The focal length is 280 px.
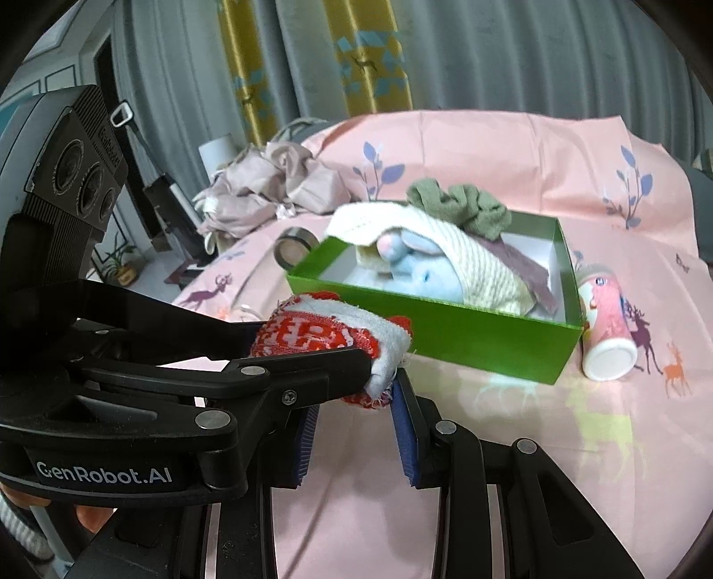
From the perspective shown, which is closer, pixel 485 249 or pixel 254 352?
pixel 254 352

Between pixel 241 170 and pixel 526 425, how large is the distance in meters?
0.657

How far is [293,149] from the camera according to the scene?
1.650 feet

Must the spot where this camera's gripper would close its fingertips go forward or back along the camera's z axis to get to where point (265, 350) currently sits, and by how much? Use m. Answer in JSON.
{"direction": "back", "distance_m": 0.023}

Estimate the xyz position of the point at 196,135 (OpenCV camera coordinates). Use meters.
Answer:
(-0.798, -0.863, 1.030)

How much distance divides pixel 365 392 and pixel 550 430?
0.557 feet

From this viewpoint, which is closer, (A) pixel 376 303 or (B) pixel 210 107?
(A) pixel 376 303

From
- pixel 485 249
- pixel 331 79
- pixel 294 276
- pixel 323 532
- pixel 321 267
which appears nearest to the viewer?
pixel 323 532

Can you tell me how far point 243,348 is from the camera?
0.427 feet

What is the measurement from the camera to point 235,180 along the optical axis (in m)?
0.532

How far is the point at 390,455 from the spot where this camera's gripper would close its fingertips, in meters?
0.092

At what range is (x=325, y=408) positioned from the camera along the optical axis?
0.222 metres

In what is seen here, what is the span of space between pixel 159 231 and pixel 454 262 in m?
2.593

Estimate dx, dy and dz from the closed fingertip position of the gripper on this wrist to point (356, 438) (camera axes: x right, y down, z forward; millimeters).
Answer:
(1, 67, 65)

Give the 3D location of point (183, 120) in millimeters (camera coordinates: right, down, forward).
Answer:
(-884, -958, 978)

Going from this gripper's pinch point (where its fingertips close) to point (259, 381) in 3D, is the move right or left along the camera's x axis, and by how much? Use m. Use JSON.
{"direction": "left", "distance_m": 0.025}

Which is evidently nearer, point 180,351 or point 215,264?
point 180,351

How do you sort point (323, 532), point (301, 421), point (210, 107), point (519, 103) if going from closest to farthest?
point (301, 421)
point (323, 532)
point (519, 103)
point (210, 107)

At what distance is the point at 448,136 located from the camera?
1.510 ft

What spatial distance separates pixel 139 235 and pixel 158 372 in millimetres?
2602

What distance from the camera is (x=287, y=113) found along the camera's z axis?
84.3 cm

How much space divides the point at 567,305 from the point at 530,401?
91 mm

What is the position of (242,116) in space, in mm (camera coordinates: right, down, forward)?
(-497, -840, 938)

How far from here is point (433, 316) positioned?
0.671ft

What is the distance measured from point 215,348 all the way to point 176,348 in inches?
0.78

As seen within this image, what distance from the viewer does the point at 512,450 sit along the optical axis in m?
0.062

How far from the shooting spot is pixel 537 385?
0.190 meters
